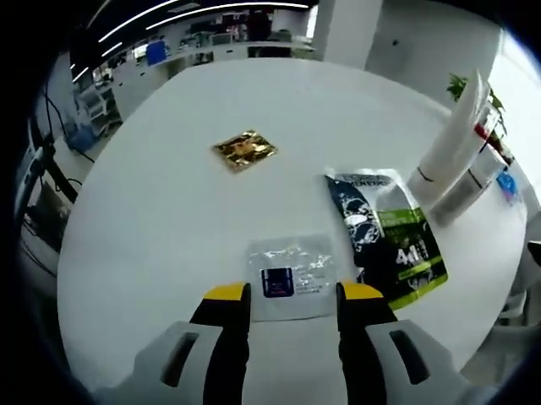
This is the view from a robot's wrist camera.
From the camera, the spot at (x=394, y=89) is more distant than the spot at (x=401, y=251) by 0.442 metres.
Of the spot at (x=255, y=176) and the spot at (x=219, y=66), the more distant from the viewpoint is the spot at (x=219, y=66).
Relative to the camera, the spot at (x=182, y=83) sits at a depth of 0.406 metres.
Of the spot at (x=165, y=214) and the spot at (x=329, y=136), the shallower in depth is the spot at (x=165, y=214).
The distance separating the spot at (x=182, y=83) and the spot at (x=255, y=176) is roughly 0.544 metres.
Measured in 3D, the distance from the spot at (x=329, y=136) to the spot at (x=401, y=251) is 0.183 metres.
